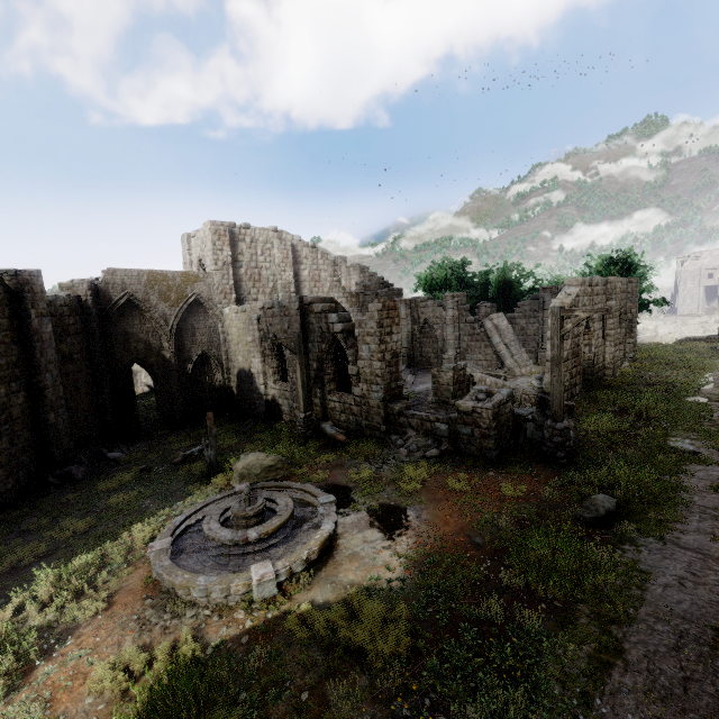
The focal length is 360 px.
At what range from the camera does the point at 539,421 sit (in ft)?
44.9

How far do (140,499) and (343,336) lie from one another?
9717 millimetres

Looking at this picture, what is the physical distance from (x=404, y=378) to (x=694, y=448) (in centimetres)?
1577

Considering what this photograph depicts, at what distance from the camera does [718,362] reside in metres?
21.4

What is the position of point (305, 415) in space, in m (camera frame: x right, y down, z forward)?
(-2.44, 2.49, 16.08)

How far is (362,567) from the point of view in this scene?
7348 mm

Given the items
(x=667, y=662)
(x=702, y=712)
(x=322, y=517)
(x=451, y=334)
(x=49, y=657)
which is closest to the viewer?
(x=702, y=712)

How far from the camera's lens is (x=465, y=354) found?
1102 inches

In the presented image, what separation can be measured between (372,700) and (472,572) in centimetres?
288

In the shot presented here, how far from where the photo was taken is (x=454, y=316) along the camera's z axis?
28.0 metres

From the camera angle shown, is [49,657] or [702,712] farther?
[49,657]

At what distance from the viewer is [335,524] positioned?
8469mm

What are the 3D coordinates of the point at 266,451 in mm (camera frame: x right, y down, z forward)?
(-3726, 3681, 14453)

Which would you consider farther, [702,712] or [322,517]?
[322,517]

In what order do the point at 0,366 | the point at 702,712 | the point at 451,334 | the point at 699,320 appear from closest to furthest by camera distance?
1. the point at 702,712
2. the point at 0,366
3. the point at 451,334
4. the point at 699,320

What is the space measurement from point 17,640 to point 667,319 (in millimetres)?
77844

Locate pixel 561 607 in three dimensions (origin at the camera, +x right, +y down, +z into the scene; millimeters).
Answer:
(3388, 4161, 6039)

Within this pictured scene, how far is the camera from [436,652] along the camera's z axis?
5.46 meters

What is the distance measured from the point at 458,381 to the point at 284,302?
396 inches

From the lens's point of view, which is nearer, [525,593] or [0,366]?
[525,593]

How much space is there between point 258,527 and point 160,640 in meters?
2.43

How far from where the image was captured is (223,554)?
7727 millimetres

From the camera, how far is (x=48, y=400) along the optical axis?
49.5ft
